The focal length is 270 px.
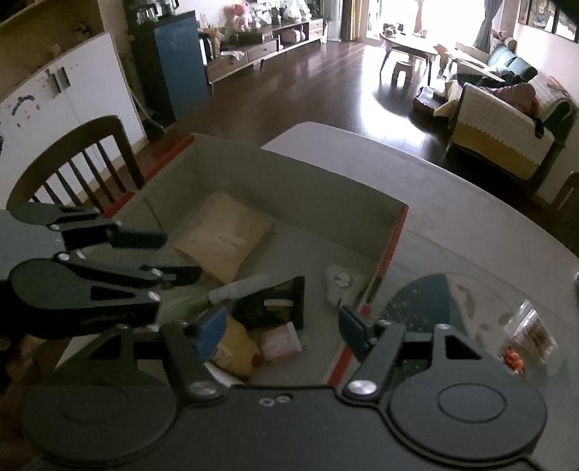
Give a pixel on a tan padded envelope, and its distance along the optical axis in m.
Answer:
(224, 243), 0.299 m

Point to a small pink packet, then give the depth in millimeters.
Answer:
(279, 340), 246 millimeters

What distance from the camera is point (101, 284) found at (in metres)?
0.12

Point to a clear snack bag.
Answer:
(531, 329)

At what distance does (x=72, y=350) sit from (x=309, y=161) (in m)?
0.47

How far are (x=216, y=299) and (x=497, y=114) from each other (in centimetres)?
180.0

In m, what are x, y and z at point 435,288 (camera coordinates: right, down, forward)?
(0.192, 0.051, 0.303)

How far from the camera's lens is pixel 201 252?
290 mm

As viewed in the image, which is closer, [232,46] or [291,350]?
[291,350]

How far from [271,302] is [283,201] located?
5.13 inches

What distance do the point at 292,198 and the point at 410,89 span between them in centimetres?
293.7

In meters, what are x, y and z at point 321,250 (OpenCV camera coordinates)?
(0.046, 0.003, 0.334)

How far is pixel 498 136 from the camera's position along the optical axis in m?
1.18

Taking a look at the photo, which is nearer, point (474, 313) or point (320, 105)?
point (474, 313)

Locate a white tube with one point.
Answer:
(240, 287)

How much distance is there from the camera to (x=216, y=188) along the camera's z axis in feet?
1.25

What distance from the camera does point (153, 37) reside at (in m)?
1.27

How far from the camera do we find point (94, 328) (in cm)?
10.6

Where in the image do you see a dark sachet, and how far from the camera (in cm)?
(271, 303), 26.3 cm

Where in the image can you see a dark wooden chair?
[75,163]

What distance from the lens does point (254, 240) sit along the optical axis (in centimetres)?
31.4

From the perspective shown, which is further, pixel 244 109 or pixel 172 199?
pixel 244 109

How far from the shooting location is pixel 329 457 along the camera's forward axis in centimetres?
3.9
